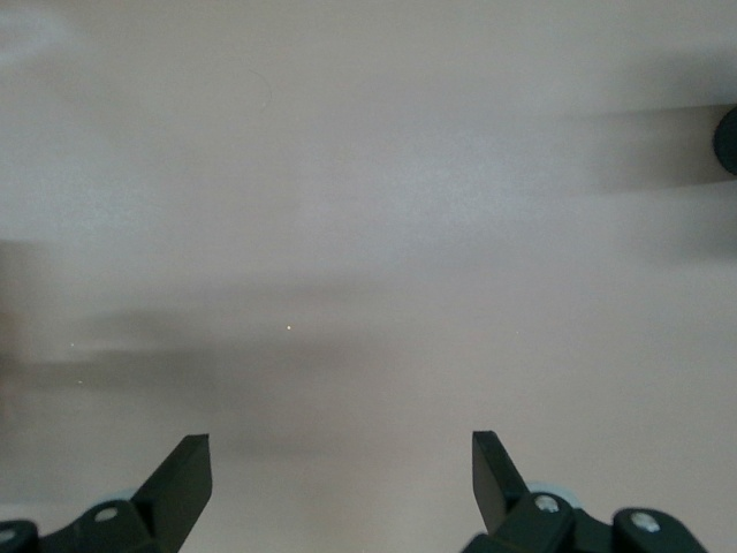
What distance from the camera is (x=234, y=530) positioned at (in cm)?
64.2

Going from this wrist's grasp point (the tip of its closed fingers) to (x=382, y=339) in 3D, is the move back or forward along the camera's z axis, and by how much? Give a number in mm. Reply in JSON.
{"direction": "forward", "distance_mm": 441}

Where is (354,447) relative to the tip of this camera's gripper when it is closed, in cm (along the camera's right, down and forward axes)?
(-1.3, 17.7, 45.8)

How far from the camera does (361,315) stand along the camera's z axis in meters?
0.602

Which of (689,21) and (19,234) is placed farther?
(19,234)

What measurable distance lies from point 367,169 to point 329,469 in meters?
0.417

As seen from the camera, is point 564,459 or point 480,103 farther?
point 564,459

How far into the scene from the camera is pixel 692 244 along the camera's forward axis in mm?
574

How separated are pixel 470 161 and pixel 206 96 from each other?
1.166 feet

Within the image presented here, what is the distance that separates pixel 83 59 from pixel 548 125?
2.017 ft

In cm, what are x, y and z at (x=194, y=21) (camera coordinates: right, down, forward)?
(-23.0, -33.3, 57.2)

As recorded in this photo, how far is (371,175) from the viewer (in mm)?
583

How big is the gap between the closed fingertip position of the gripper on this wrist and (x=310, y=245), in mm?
450

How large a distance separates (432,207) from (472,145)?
0.310 ft

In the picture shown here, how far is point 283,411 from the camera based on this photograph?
621 millimetres

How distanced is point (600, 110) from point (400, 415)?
478 millimetres

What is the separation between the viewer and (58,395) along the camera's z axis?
2.075 ft

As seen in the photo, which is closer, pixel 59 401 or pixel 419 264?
pixel 419 264

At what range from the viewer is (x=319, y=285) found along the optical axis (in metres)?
0.601

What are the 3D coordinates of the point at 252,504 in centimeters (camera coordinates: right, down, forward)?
(-17.1, 32.5, 63.6)

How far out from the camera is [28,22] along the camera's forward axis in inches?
22.88

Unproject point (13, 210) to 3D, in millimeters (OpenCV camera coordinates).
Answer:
(-493, -94, 607)

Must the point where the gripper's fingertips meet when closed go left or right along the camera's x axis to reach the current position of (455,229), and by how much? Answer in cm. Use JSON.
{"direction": "right", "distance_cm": 12.1}

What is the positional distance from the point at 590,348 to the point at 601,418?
100 mm

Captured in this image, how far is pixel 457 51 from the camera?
22.17 inches
